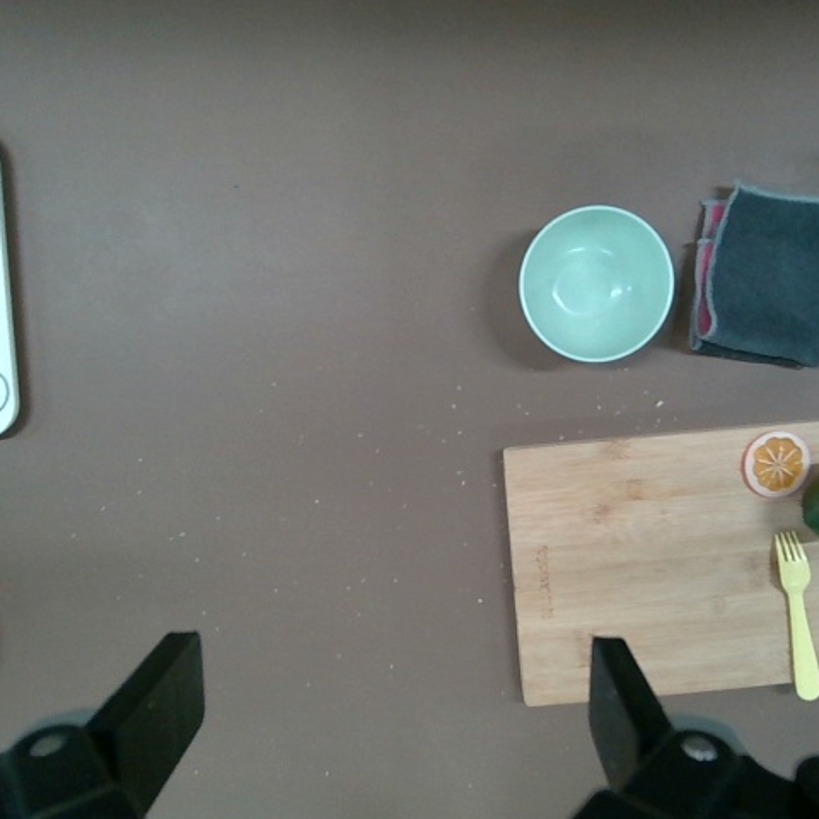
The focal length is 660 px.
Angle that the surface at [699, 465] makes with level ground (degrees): 1
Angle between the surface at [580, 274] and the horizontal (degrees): 11
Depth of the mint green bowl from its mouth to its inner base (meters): 0.040
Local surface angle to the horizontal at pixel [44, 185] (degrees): 0
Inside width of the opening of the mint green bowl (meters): 0.110
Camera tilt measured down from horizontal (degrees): 83
